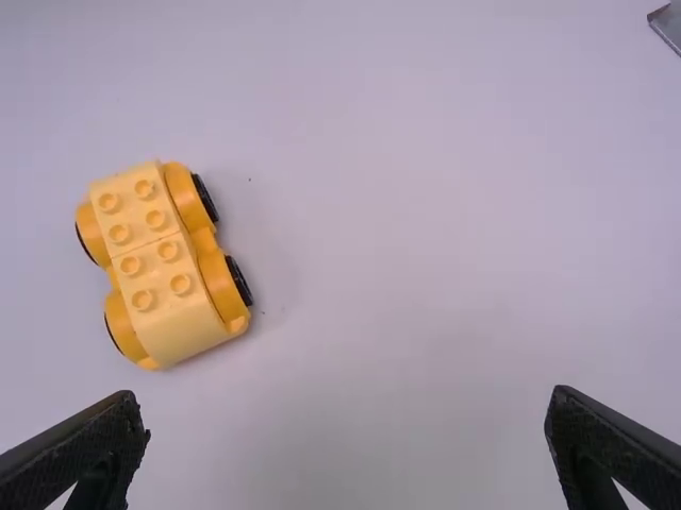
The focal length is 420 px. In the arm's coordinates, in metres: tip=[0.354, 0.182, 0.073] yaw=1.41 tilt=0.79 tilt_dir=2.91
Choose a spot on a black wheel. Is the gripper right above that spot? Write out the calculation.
Black wheel: at (235, 271)
Where the gripper would land: (331, 408)
Offset right in the image ≈ -0.044 m
Offset up in the image ≈ 0.059 m
Image right, in the arm's axes = (cos(yaw), sin(yaw)) = (cos(1.41), sin(1.41)) = (0.160, 0.987)
Image up, in the arm's axes = (-sin(yaw), cos(yaw)) = (-0.987, 0.160)
Move = offset right × image right + offset up × image up = -0.044 × (0.160, 0.987) + 0.059 × (-0.987, 0.160) = (-0.065, -0.034) m
Goal = tip + move = (0.354, 0.182) + (-0.065, -0.034) = (0.289, 0.148) m
Distance to move = √((-0.065)² + (-0.034)²) = 0.073 m
Lined up (within 0.02 m)? 0.073 ≥ 0.02, so no
